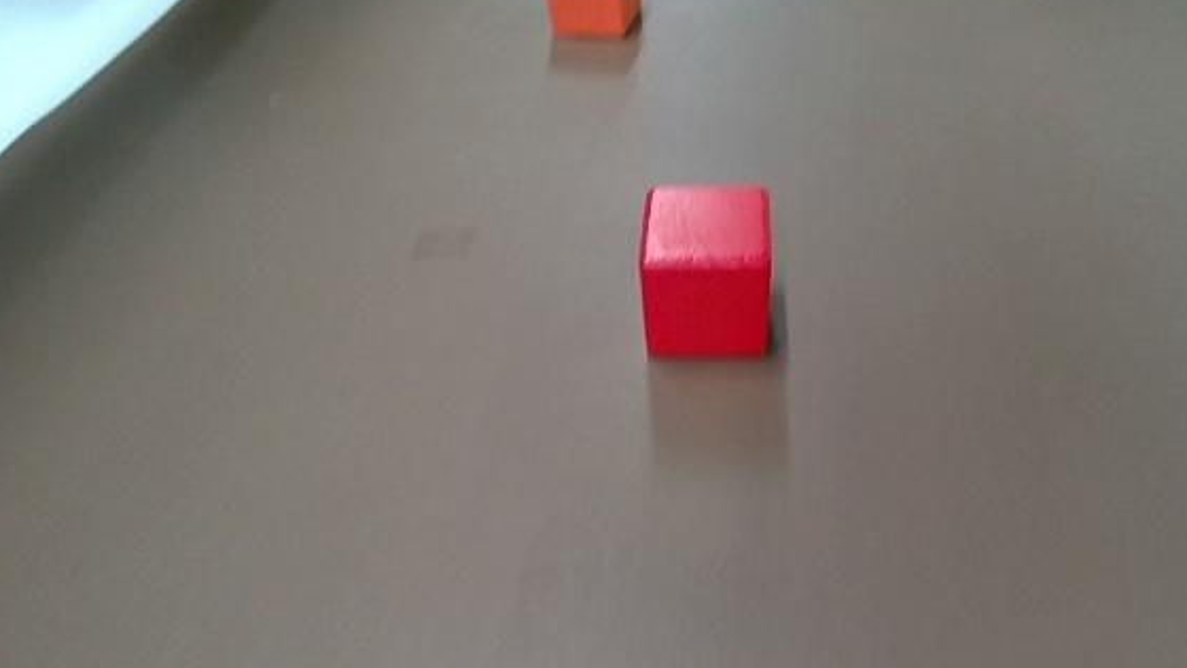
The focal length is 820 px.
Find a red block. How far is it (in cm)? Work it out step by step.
Position in the image: (704, 234)
Opposite edges: (705, 187), (705, 355)
Size in the image = 355 - 187 = 168 px
Actual size: about 6.5 cm
Depth = focal length * actual size / size in the image = 820 * 6.5 / 168 = 31.7 cm
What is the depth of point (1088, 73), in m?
0.466
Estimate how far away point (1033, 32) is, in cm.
49.9
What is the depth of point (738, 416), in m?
0.308
